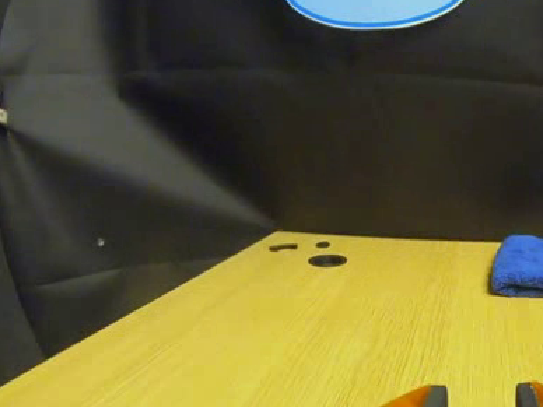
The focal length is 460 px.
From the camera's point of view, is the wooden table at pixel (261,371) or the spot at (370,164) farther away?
the spot at (370,164)
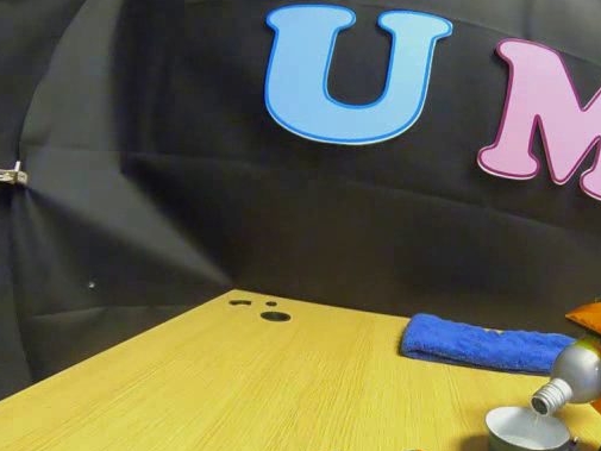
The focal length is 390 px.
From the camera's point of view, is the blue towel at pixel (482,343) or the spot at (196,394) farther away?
the blue towel at pixel (482,343)
